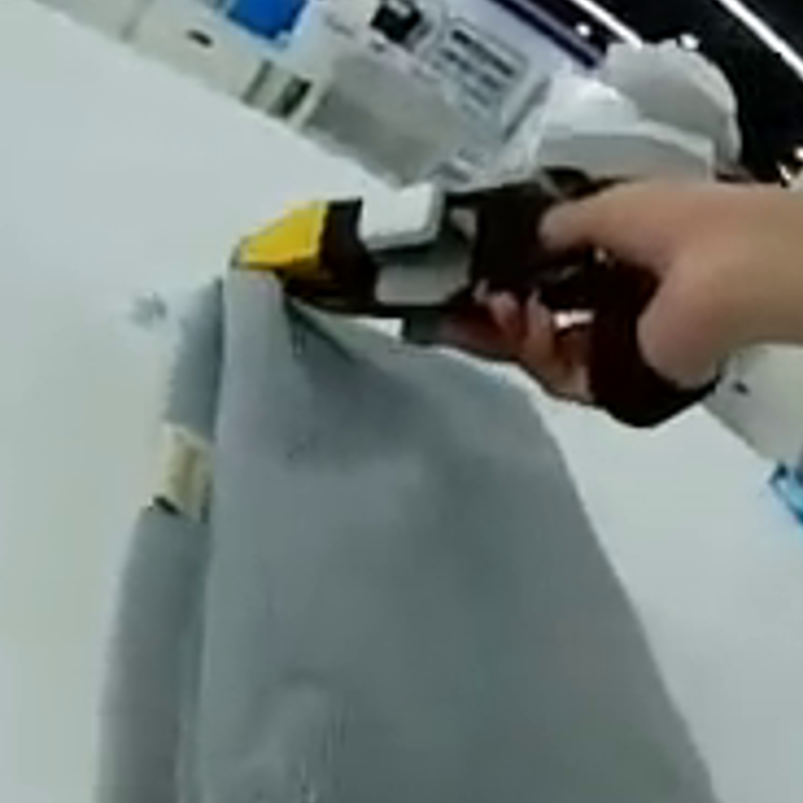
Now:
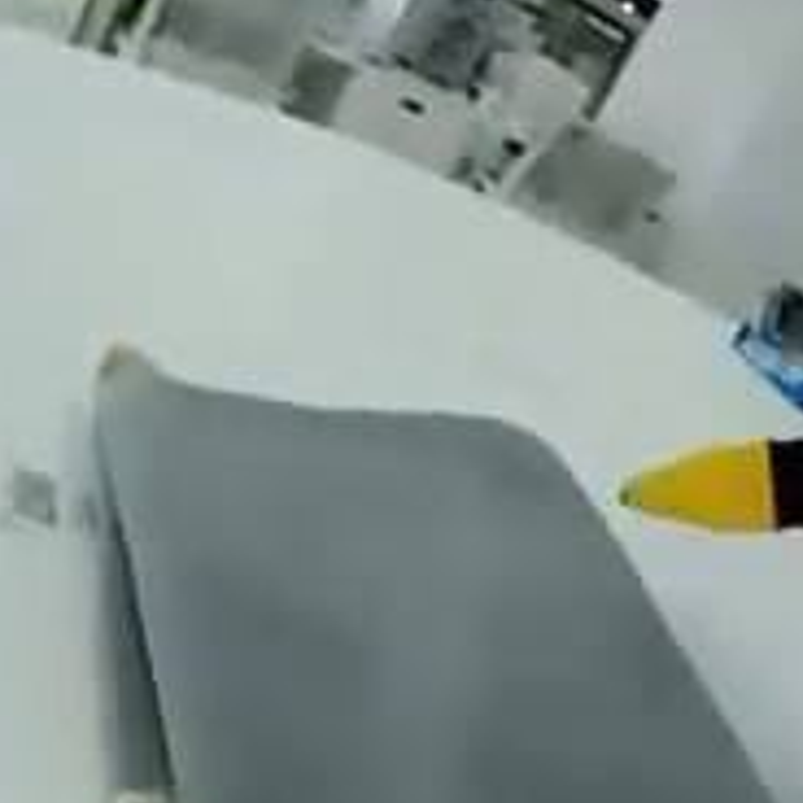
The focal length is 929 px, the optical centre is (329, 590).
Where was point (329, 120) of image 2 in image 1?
hidden
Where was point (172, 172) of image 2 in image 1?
[296, 203]
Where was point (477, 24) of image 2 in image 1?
hidden
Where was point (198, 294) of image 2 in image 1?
hidden
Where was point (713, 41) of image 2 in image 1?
out of view
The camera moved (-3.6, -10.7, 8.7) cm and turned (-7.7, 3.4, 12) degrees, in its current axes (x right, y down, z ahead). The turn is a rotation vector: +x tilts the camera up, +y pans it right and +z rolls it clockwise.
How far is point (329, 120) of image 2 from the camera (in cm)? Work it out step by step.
Match in image 1: hidden, so can't triangulate
Estimated depth: about 251.7 cm
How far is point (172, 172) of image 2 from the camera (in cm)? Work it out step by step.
Match in image 1: (296, 203)
Lens distortion: too large to triangulate
Estimated depth: about 55.2 cm
